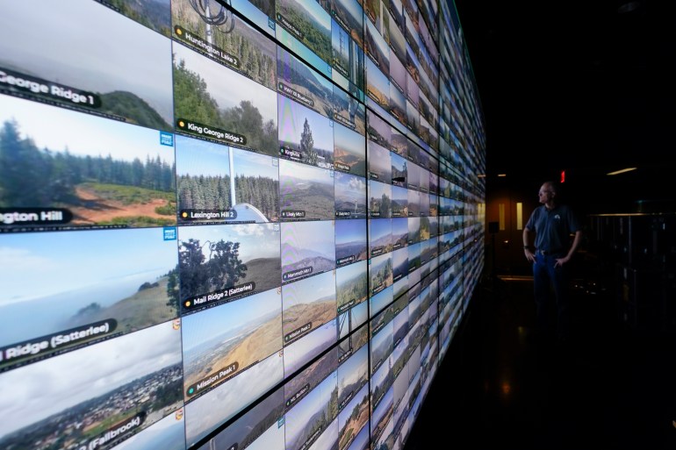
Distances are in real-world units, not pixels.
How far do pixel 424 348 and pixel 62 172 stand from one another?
2351 mm

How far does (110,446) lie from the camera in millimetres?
503

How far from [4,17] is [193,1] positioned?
321 mm

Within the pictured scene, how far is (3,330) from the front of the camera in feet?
1.29

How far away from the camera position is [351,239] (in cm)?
127

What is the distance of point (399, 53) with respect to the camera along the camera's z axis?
5.83 feet

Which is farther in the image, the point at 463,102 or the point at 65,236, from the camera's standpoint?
the point at 463,102

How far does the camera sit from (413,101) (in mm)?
2094

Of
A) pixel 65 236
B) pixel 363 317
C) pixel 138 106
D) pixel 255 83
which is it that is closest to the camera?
pixel 65 236

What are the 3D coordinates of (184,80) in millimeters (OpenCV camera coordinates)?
(-290, -274, 616)

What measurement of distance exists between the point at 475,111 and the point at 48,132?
234 inches

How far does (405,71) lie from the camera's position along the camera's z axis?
1.89 m

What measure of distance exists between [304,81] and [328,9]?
1.09 ft

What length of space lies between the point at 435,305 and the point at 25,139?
8.63 ft

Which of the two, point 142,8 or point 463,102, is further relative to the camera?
point 463,102

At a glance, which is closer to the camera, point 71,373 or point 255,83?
point 71,373

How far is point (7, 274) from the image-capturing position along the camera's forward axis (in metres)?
0.40

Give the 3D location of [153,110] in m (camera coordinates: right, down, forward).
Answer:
(-0.32, -0.20, 0.56)

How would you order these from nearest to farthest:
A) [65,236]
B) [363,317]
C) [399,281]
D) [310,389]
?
[65,236] < [310,389] < [363,317] < [399,281]

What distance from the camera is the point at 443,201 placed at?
305 centimetres

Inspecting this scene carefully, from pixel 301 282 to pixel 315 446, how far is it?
542 millimetres

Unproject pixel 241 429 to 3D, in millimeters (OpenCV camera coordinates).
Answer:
(-220, 468, 744)

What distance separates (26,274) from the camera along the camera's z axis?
41 centimetres
